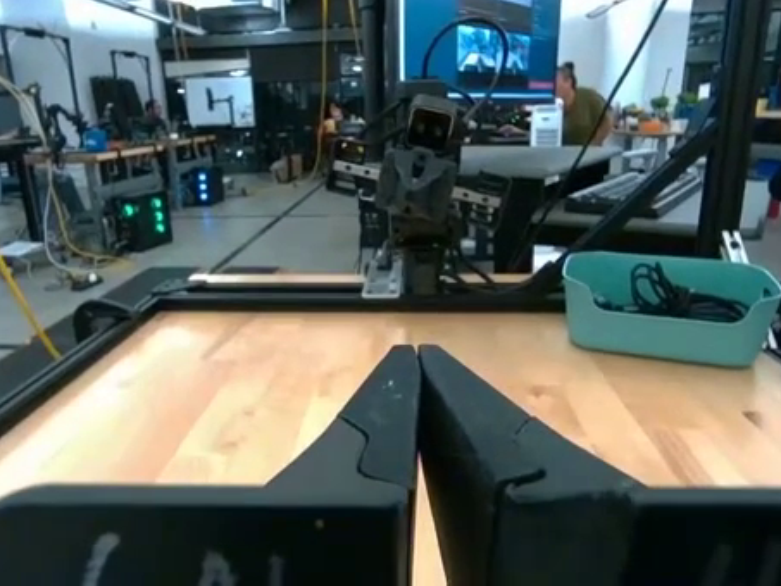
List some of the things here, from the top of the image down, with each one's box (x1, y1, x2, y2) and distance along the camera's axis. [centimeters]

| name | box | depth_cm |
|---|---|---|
| white monitor | [184, 76, 255, 128] | 568.6 |
| green potted plant | [619, 103, 641, 128] | 505.3 |
| cardboard box | [271, 153, 303, 183] | 609.3 |
| black computer tower | [181, 167, 224, 207] | 610.2 |
| black keyboard | [565, 172, 702, 219] | 97.0 |
| black computer tower | [107, 190, 172, 252] | 476.1 |
| black coiled cable | [619, 262, 748, 322] | 61.8 |

